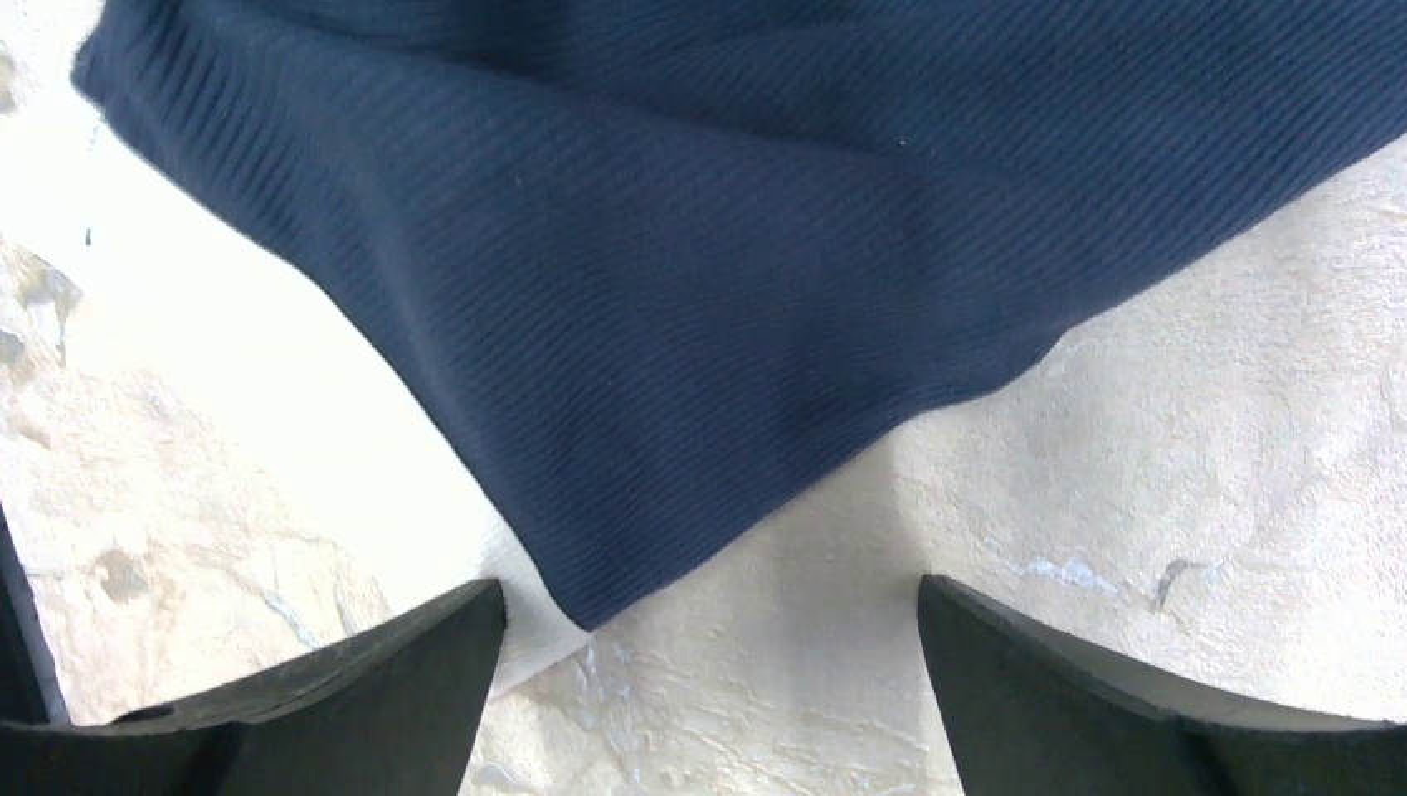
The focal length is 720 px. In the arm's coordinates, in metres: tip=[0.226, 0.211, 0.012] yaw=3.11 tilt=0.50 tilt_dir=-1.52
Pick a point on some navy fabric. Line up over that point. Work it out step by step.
Navy fabric: pixel (701, 231)
Spot straight below the gripper: (707, 565)
Gap right in the image ≈ 0.000 m
Gap up in the image ≈ 0.069 m
Image right, in the arm's axes = (cos(yaw), sin(yaw)) = (cos(3.11), sin(3.11)) = (-1.000, 0.032)
Image up, in the arm's axes = (-sin(yaw), cos(yaw)) = (-0.032, -1.000)
Move = gap right * image right + gap up * image up = 0.000 * (-1.000, 0.032) + 0.069 * (-0.032, -1.000) = (-0.002, -0.069) m
Goal = tip + move = (0.226, 0.211) + (-0.002, -0.069) = (0.224, 0.142) m
Distance to move = sqrt((-0.002)^2 + (-0.069)^2) = 0.069 m
Already lined up (within 0.02 m)? 0.069 >= 0.02, so no
